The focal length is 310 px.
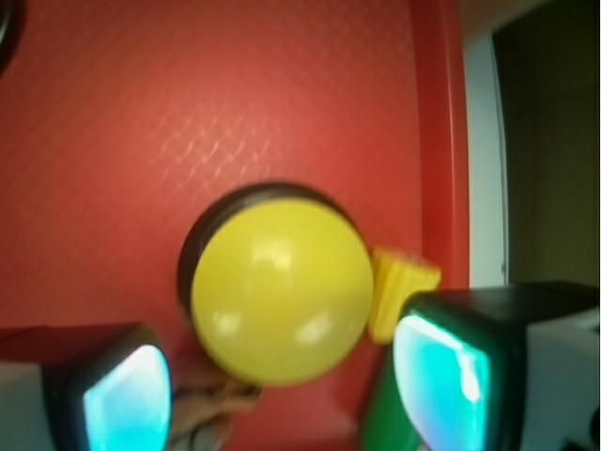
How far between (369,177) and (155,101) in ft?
0.34

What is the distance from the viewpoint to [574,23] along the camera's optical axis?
13.0 centimetres

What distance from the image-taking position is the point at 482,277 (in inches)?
6.75

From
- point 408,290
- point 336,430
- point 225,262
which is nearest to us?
point 225,262

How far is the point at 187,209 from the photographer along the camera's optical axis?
0.452ft

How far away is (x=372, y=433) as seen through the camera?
14.2 cm

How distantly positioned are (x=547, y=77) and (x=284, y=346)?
0.629 feet

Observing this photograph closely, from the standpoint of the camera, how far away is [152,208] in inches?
5.30

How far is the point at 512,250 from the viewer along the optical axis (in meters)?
0.17

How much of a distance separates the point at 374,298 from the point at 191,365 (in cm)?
8.3

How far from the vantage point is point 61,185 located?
4.95 inches

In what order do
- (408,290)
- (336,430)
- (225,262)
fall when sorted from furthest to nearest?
(336,430) > (408,290) > (225,262)

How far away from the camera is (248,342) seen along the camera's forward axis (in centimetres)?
11.2

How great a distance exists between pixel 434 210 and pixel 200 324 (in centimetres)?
12.1

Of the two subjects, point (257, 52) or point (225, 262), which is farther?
point (257, 52)

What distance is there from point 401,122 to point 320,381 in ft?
0.45

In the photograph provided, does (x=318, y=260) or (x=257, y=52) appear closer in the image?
(x=318, y=260)

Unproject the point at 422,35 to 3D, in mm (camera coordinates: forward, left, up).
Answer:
(148, -69, 98)

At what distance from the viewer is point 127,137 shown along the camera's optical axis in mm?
131

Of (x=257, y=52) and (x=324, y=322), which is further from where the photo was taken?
(x=257, y=52)

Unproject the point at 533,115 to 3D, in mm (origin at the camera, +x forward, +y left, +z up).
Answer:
(159, -138, 63)

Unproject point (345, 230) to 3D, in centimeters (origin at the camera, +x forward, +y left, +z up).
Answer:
(11.7, -2.2, 0.0)

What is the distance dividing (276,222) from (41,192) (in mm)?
102
